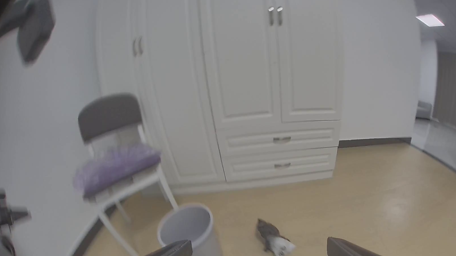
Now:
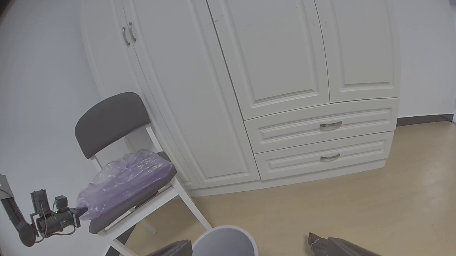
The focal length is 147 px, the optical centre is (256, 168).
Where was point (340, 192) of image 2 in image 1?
[290, 194]
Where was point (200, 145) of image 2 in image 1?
[179, 147]
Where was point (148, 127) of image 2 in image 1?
[139, 126]
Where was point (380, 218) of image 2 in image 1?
[322, 214]
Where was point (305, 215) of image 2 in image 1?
[259, 210]
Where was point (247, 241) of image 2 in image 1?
[206, 215]
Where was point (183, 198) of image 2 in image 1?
[163, 183]
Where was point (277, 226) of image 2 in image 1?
[235, 217]
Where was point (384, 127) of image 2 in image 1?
[328, 143]
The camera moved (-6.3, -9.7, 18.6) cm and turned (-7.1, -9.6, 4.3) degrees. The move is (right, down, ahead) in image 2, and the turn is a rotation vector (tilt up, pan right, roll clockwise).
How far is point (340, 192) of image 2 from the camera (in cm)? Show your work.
Match in image 1: (290, 194)
Lens distortion: too large to triangulate
Depth ≈ 73.1 cm
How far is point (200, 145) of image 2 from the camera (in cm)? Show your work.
Match in image 1: (179, 147)
Lens distortion: too large to triangulate
Depth ≈ 74.5 cm
